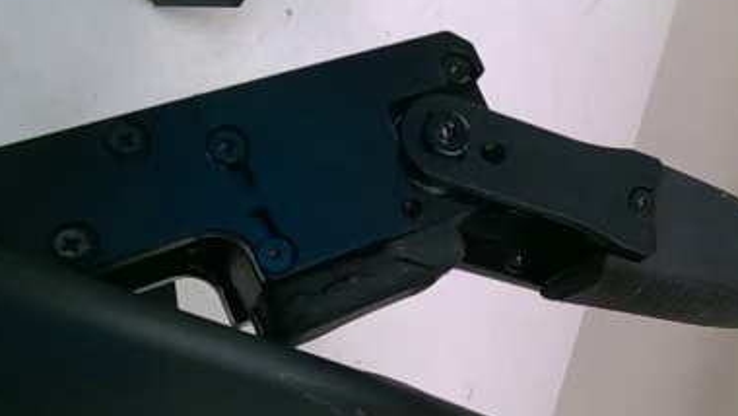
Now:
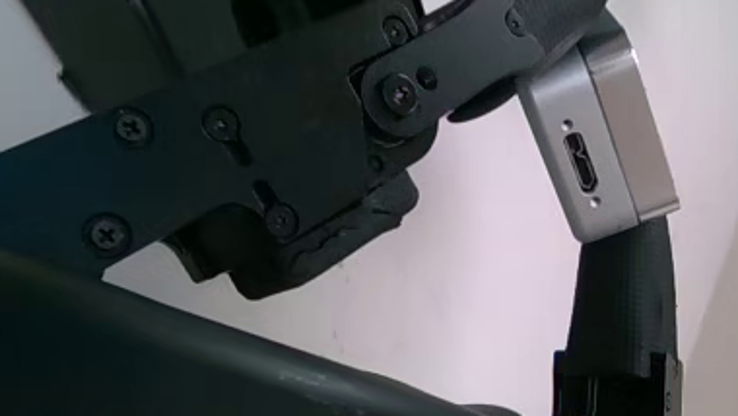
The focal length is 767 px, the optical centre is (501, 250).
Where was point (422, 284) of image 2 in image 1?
[371, 36]
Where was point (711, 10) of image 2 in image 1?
out of view
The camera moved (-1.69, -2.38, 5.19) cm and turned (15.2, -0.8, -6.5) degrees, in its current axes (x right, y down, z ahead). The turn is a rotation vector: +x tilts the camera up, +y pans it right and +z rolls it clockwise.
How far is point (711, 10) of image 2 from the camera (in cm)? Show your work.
In image 1: out of view, so can't triangulate
Estimated depth ≈ 66.4 cm
